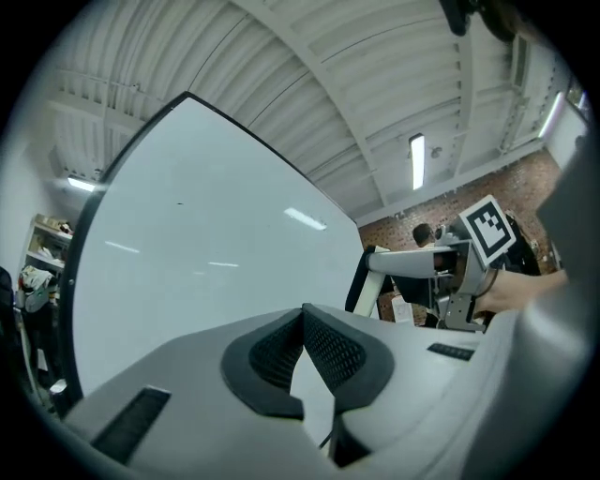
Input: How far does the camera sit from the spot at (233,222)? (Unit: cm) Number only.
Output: 22.1
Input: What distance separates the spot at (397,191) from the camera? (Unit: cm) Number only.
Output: 250.7
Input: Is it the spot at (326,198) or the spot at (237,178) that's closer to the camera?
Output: spot at (237,178)
